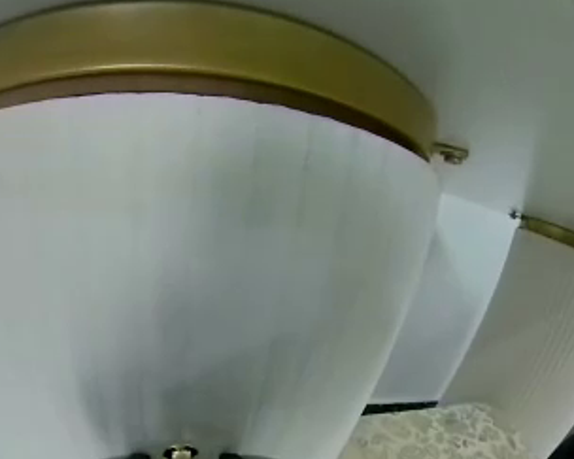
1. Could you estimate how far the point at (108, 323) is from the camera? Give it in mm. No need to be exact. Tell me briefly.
Approximately 59 mm.
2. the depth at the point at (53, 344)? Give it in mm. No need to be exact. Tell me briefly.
Its depth is about 54 mm.
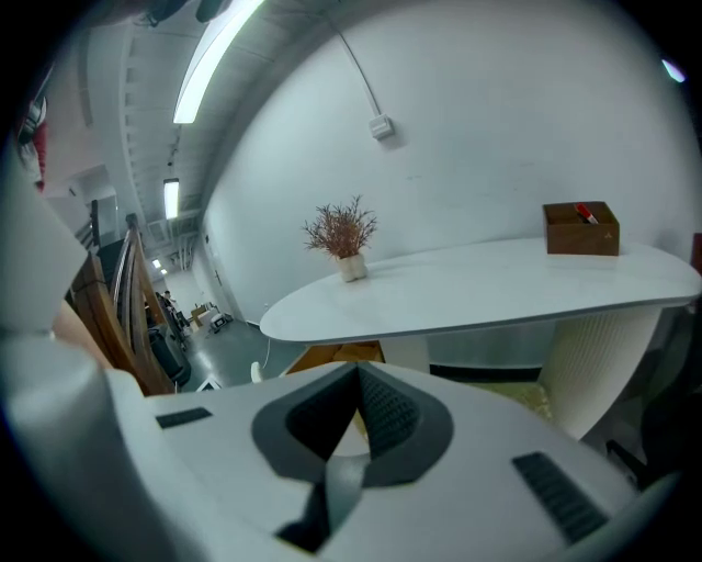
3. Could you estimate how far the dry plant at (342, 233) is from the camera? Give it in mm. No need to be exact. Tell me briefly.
Approximately 503 mm.
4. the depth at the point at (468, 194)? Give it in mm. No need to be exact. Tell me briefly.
Its depth is about 527 mm.
